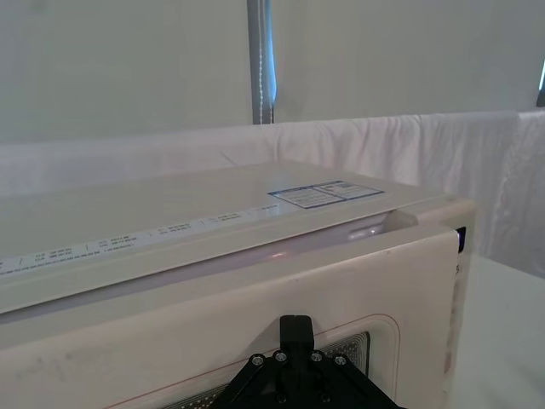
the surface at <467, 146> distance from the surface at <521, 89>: 0.717 m
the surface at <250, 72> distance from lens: 0.776 m
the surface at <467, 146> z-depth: 0.848 m
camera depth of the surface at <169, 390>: 0.161 m
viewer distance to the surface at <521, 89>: 1.298 m
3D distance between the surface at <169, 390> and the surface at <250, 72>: 0.731 m
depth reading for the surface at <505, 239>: 1.057 m
